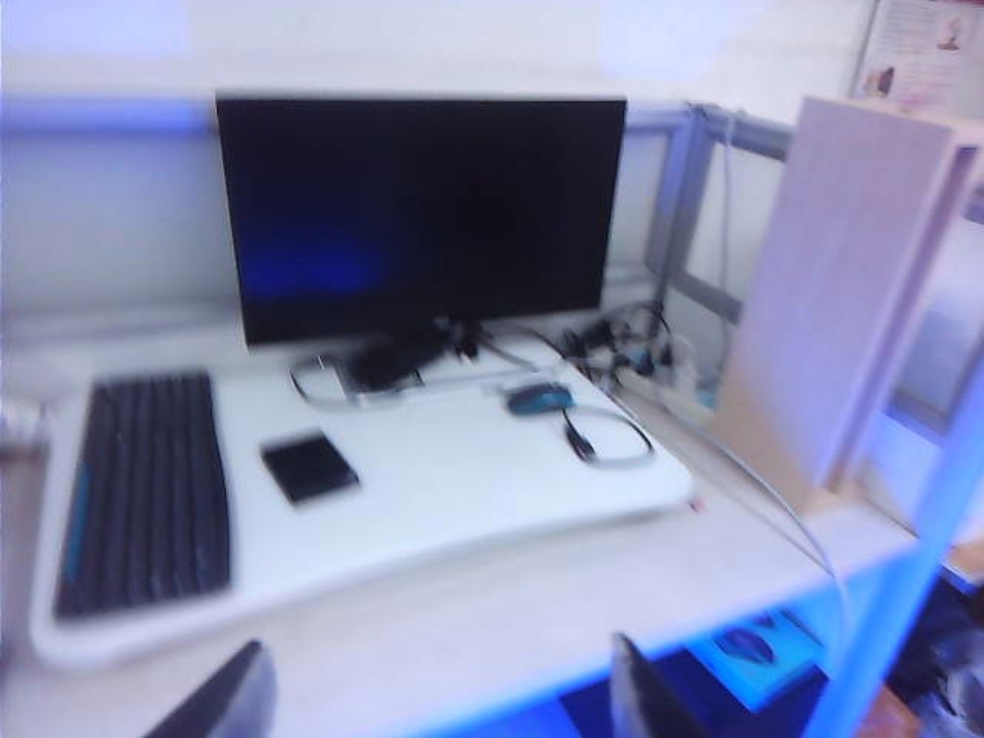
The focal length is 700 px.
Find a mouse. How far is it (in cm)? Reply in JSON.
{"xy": [541, 398], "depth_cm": 98.3}
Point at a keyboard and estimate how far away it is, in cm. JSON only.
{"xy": [148, 521], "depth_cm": 71.0}
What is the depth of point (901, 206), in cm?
73.5
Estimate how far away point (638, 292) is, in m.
1.290
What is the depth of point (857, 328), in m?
0.803
